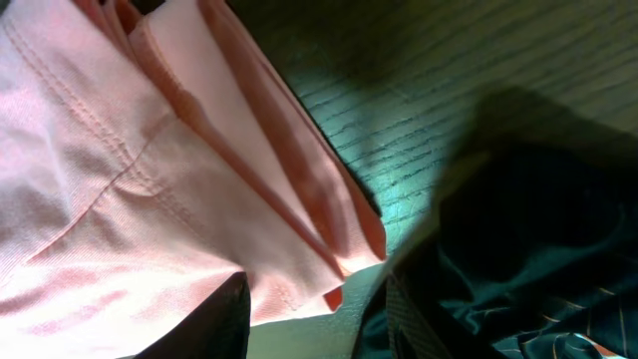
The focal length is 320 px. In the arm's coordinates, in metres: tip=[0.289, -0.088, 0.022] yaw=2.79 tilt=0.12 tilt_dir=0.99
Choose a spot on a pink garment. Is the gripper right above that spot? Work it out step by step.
Pink garment: pixel (177, 183)
Where the gripper would land: (317, 242)
Gap right in the picture ≈ -0.044 m
Gap up in the picture ≈ 0.024 m
Picture right, in the arm's axes = (cos(yaw), sin(yaw)) = (cos(2.79), sin(2.79)) = (-0.939, 0.344)
Picture up, in the arm's axes = (-sin(yaw), cos(yaw)) = (-0.344, -0.939)
Move = gap right · picture right + gap up · picture up = -0.044 · (-0.939, 0.344) + 0.024 · (-0.344, -0.939) = (0.033, -0.038) m
Goal = tip + move = (0.289, -0.088) + (0.033, -0.038) = (0.322, -0.126) m
Length of the move = √(0.033² + (-0.038)²) = 0.050 m
Lined up (within 0.02 m)? 0.050 ≥ 0.02, so no
